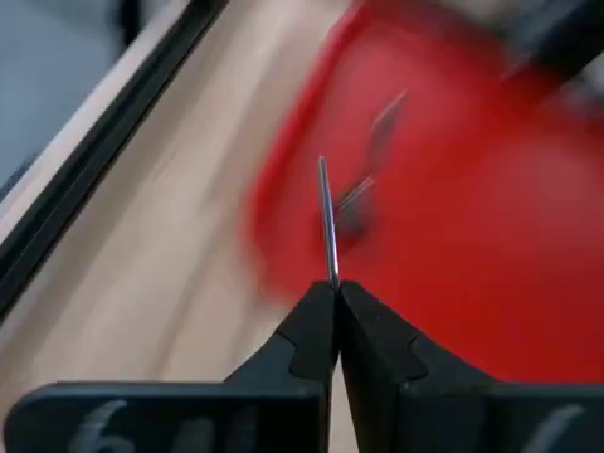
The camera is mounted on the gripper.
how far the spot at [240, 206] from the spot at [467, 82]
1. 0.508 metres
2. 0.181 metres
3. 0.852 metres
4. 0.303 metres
4.
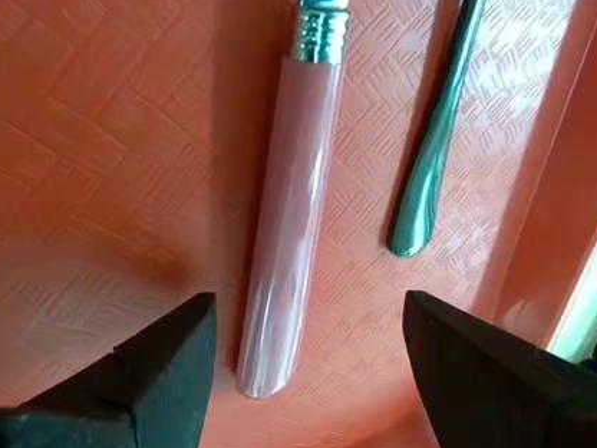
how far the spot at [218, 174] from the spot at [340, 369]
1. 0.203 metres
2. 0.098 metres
2.
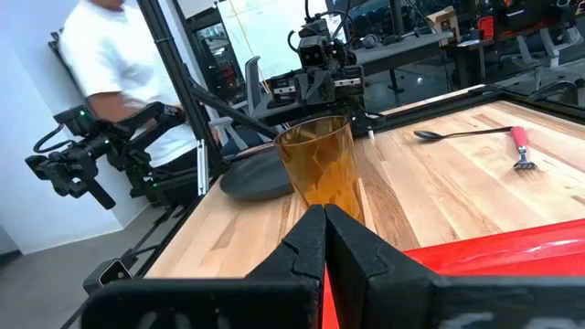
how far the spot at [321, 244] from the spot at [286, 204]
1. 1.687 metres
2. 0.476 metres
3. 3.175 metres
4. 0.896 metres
2.
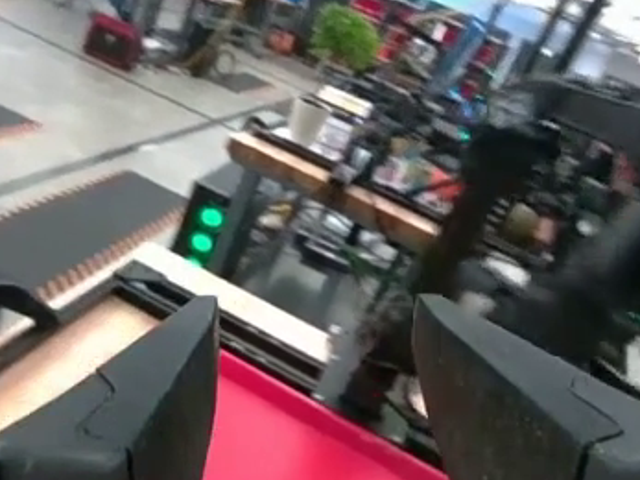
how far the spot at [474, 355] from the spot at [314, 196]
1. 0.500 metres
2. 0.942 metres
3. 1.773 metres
3.
